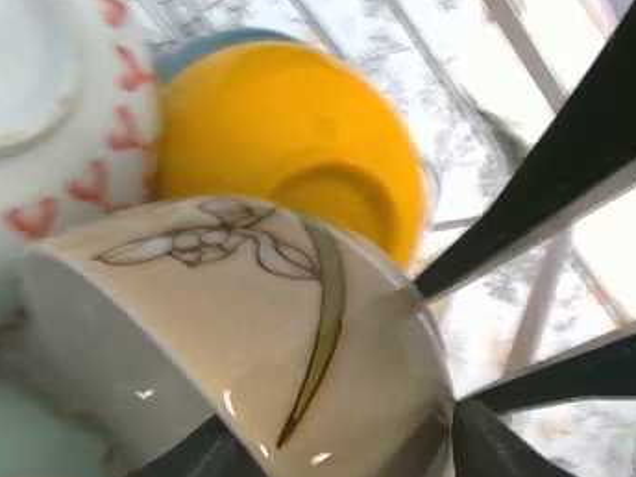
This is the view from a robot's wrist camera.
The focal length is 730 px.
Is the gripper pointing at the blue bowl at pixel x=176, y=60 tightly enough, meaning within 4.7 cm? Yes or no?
No.

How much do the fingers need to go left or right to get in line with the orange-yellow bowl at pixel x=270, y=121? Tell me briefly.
Looks like 2.8 cm left.

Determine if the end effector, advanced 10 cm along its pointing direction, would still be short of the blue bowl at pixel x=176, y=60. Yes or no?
Yes.

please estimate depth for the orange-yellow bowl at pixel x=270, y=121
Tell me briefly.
22.4 cm.

